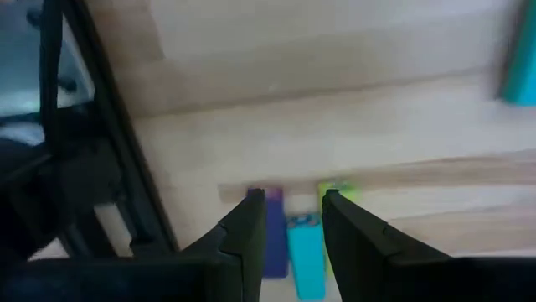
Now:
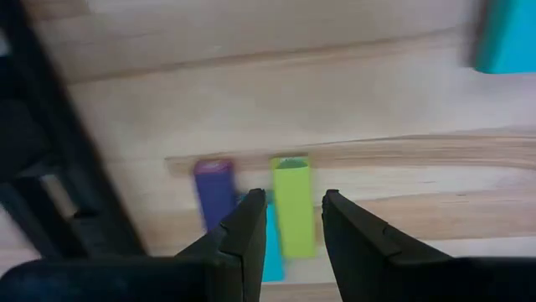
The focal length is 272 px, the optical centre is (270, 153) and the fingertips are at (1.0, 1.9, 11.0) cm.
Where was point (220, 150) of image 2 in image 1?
[270, 176]
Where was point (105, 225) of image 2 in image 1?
[159, 251]
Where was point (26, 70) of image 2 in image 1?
[105, 109]
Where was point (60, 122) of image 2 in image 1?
[129, 155]
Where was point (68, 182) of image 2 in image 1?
[128, 211]
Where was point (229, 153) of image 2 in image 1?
[278, 180]
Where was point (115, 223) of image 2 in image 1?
[167, 249]
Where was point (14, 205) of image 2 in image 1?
[70, 240]
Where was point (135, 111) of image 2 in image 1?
[194, 143]
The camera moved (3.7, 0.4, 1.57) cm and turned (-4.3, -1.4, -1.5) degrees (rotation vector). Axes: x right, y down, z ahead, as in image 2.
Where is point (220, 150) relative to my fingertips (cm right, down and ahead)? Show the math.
Match in image 1: (270, 176)
Lens distortion: small
With the camera's turn undone = (270, 176) rotated by (4.3, 1.4, 1.5) degrees = (276, 156)
Shift in x = 276 - 220 = 56 px
Pixels from centre = 276 - 270 = 6 px
Depth = (focal length * move right - pixels from centre * move ahead) / shift = (272 * 3.7 - 6 * 1.57) / 56 = (1006.4 - 9.42) / 56 = 996.98 / 56 = 17.8 cm
Right of the camera = (x - centre x) * depth / focal length = (220 - 270) * 17.8 / 272 = -3.3 cm
Down from the camera = (y - centre y) * depth / focal length = (150 - 153) * 17.8 / 272 = -0.2 cm
From the fingertips = (right, down, depth) - fingertips = (-3.3, -0.2, 17.8) - (1.0, 1.9, 11.0) = (-4.3, -2.1, 6.8) cm
Is that point where the fingertips would close? no
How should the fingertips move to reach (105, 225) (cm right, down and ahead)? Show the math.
Match in image 1: (159, 251)
Lens distortion: small
With the camera's turn undone = (159, 251) rotated by (4.3, 1.4, 1.5) degrees = (167, 225)
Shift in x = 167 - 105 = 62 px
Pixels from centre = 167 - 270 = -103 px
Depth = (focal length * move right - pixels from centre * move ahead) / shift = (272 * 3.7 - (-103) * 1.57) / 62 = (1006.4 - (-161.71)) / 62 = 1168.11 / 62 = 18.8 cm
Right of the camera = (x - centre x) * depth / focal length = (105 - 270) * 18.8 / 272 = -11.4 cm
Down from the camera = (y - centre y) * depth / focal length = (225 - 153) * 18.8 / 272 = 5.0 cm
From the fingertips = (right, down, depth) - fingertips = (-11.4, 5.0, 18.8) - (1.0, 1.9, 11.0) = (-12.4, 3.1, 7.8) cm
Is that point where the fingertips would close? no
